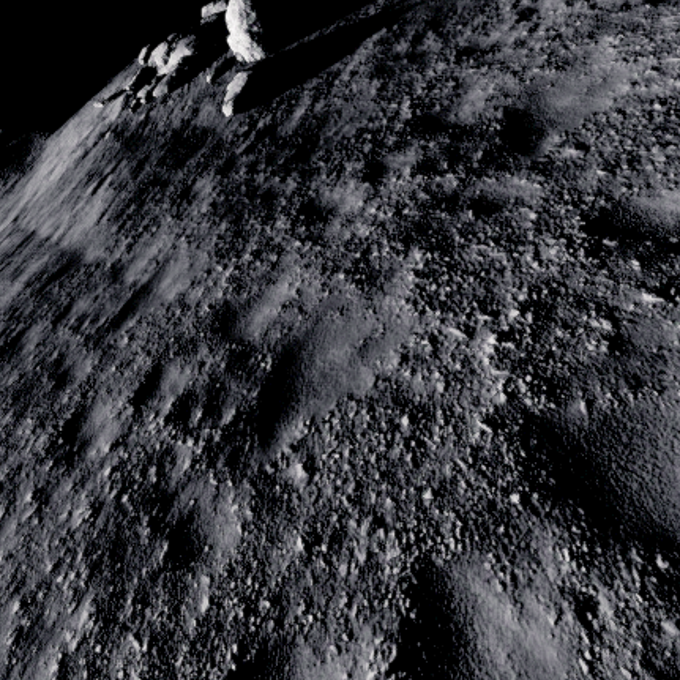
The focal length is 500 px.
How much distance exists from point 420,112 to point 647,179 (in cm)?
422

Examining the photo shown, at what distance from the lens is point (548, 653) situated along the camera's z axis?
231 cm

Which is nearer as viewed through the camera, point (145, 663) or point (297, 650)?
point (297, 650)

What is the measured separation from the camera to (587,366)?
326 centimetres

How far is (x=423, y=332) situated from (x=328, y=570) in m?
2.00

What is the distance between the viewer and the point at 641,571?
2.37 m

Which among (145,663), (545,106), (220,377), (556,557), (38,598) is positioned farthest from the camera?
(545,106)

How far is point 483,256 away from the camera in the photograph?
14.9 ft

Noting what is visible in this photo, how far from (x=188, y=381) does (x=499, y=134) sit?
15.2 ft

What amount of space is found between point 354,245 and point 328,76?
264 inches

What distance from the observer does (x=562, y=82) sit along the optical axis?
6179 mm

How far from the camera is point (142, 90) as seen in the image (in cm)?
1696

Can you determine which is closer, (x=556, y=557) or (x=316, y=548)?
(x=556, y=557)

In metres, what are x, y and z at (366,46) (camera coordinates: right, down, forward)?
(0.56, -6.33, 10.77)

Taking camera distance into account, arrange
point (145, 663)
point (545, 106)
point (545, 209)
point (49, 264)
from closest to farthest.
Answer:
1. point (145, 663)
2. point (545, 209)
3. point (545, 106)
4. point (49, 264)

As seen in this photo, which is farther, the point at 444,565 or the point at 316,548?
the point at 316,548

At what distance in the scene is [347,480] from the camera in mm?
3484

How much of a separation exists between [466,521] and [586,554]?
62cm

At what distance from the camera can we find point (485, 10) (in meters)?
9.37

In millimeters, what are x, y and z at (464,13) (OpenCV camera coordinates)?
(2397, -6328, 9713)

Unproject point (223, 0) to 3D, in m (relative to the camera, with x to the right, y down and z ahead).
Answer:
(-4.22, -12.22, 17.86)

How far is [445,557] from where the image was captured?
2.82 metres

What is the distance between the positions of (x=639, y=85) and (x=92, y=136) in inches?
711
